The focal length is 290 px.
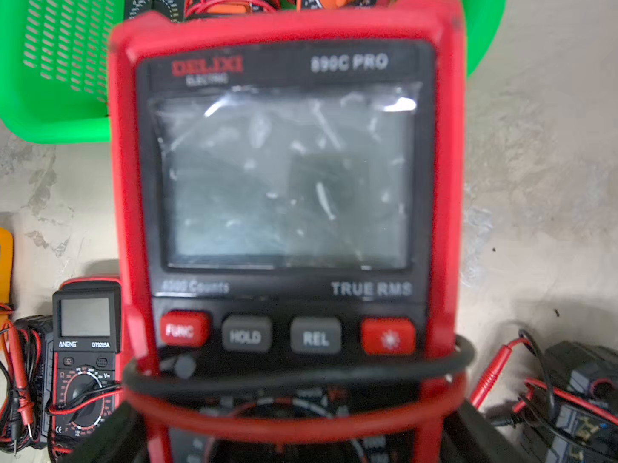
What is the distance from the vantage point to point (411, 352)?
0.224 feet

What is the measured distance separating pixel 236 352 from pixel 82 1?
386mm

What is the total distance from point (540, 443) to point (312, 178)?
0.741ft

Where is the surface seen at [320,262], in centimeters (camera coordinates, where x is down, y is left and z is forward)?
(0.7, -0.2, 6.8)

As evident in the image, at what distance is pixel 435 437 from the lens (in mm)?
72

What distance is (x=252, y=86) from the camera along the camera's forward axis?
6.4 centimetres

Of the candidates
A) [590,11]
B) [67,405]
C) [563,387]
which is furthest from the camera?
[67,405]

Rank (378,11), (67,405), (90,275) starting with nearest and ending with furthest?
(378,11), (67,405), (90,275)

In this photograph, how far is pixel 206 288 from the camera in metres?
0.070

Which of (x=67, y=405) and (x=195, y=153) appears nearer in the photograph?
(x=195, y=153)

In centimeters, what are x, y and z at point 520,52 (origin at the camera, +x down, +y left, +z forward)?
(-13.1, -16.5, 22.9)

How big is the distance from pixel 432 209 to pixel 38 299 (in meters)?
0.450

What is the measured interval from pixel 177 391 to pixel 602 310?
0.277 metres

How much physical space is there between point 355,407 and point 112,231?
33.6 cm

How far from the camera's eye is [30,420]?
0.274 metres

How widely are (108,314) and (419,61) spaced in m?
0.317

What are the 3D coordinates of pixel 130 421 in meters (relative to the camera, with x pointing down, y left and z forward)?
(0.046, 0.047, 0.074)

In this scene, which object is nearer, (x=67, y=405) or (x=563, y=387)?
(x=563, y=387)

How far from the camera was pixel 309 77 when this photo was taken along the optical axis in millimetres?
63

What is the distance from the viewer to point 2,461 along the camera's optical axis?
33.4 cm

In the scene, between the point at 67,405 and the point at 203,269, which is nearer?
the point at 203,269

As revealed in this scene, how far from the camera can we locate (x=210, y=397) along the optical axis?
0.066 meters

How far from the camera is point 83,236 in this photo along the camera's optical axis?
32.0 cm
